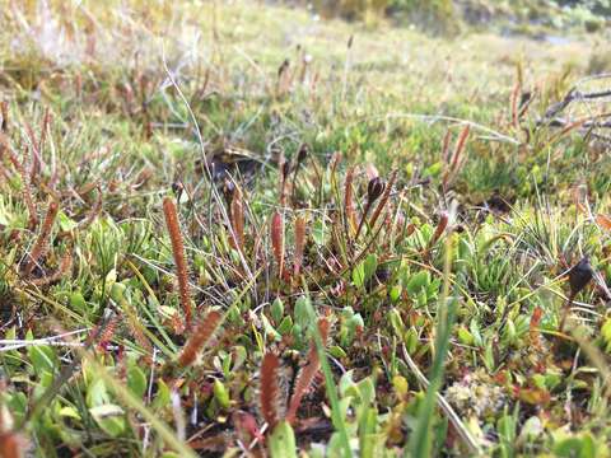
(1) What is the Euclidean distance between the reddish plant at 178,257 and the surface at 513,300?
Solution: 12.7 cm
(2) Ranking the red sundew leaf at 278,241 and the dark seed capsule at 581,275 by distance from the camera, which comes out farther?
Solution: The red sundew leaf
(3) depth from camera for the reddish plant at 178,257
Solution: 28.0 cm
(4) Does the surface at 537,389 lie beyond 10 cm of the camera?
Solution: Yes
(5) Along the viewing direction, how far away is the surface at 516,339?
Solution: 29.1 cm
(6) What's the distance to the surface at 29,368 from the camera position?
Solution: 28.2 cm
